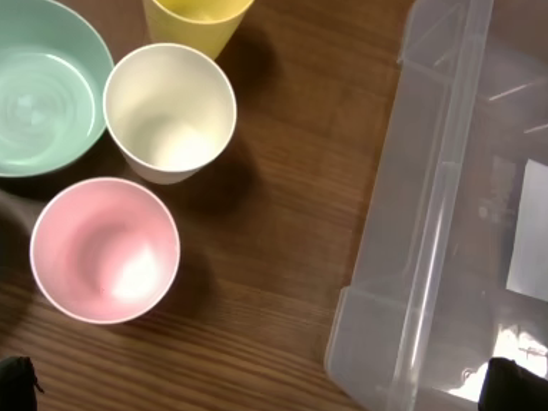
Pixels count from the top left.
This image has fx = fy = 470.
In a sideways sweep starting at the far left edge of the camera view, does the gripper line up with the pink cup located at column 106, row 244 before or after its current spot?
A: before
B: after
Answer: A
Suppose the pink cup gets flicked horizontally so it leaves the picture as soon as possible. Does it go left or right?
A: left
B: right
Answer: A
